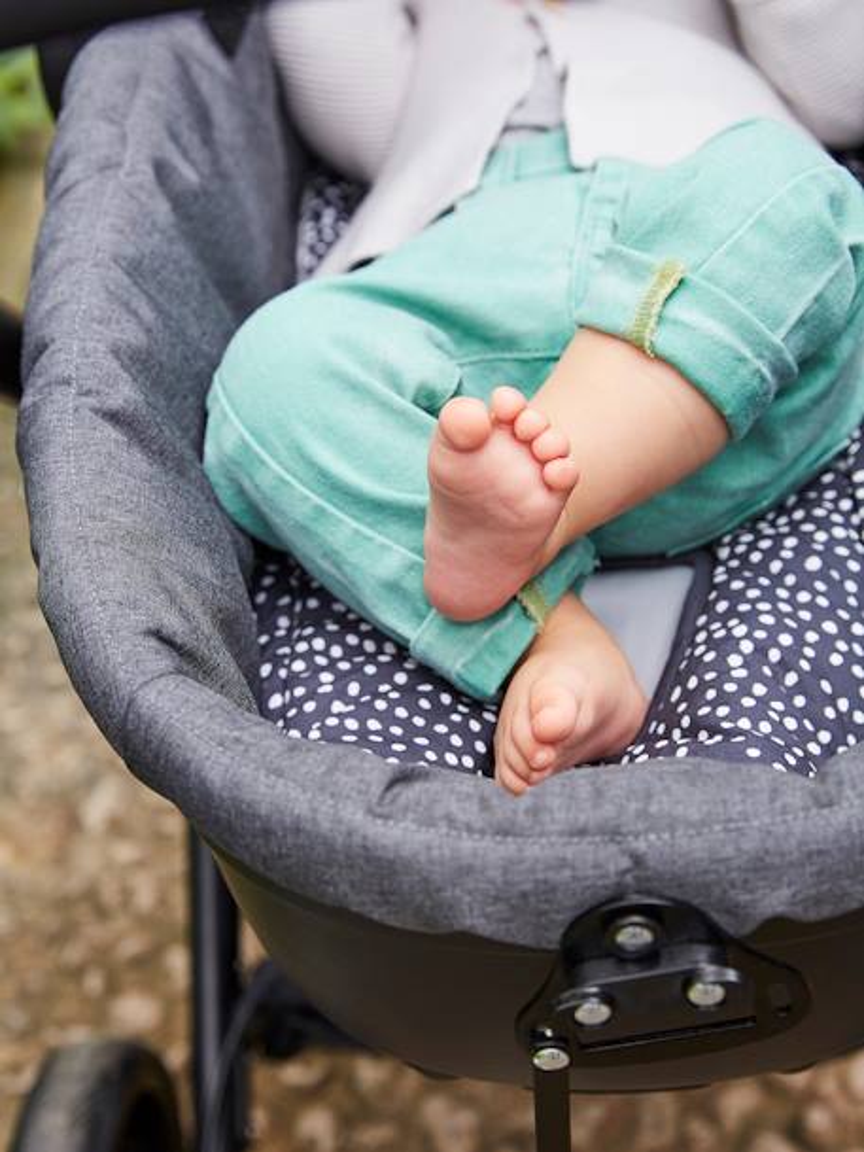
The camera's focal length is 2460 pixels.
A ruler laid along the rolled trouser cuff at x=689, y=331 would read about 95 millimetres.
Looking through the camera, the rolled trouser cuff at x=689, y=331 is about 1090 millimetres away.
